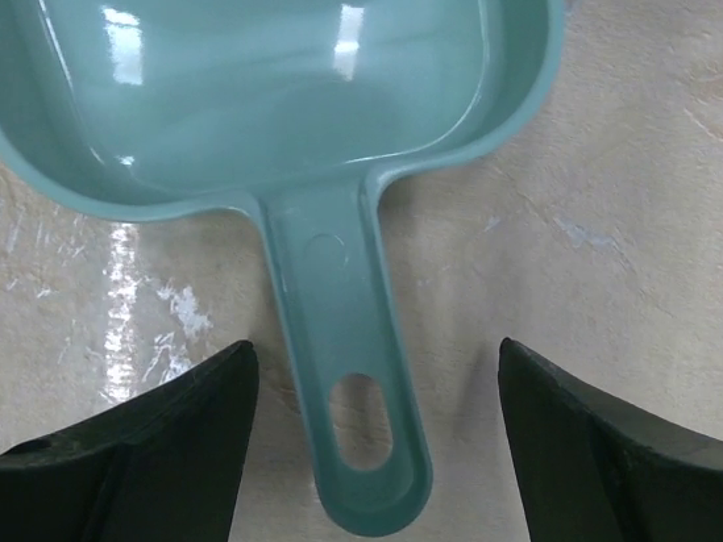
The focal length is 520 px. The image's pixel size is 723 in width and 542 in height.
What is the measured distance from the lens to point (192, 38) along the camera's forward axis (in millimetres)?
144

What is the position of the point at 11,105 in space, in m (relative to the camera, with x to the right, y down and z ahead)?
(-0.080, -0.038, 0.122)

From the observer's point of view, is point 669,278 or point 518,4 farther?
point 669,278

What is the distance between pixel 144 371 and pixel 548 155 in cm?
13.6

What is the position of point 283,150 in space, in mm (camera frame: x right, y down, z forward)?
(-22, -34, 149)

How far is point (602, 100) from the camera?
156mm

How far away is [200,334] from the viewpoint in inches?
5.99

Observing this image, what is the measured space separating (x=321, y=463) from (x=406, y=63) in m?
0.110

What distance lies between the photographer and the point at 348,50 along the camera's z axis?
0.485 ft

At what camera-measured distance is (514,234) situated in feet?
0.515

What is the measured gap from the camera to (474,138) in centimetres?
12.5

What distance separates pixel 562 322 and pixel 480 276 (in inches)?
1.23

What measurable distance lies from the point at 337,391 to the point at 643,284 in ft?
0.337

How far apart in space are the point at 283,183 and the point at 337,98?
0.031 meters

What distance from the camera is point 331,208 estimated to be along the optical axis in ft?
0.409

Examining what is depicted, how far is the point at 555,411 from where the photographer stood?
0.100 metres

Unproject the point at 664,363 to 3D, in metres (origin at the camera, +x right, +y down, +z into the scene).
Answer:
(0.100, 0.030, 0.164)

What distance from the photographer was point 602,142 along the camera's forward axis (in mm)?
157

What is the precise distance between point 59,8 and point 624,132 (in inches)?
6.44

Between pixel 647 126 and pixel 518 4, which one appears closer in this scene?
pixel 518 4
